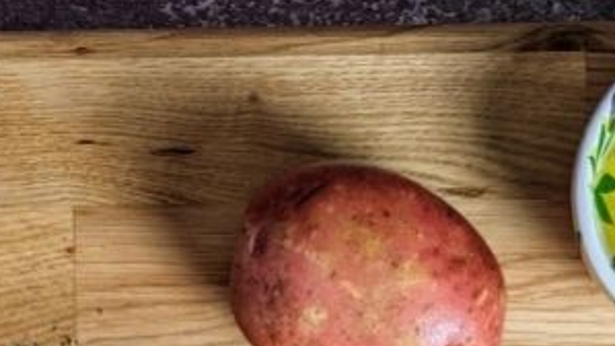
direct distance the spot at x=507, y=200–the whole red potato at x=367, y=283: 71 mm
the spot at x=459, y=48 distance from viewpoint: 658 mm
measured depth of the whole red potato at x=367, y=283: 610 mm
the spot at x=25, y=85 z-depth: 661 mm
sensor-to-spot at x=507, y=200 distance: 658 mm
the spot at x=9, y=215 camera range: 663 mm
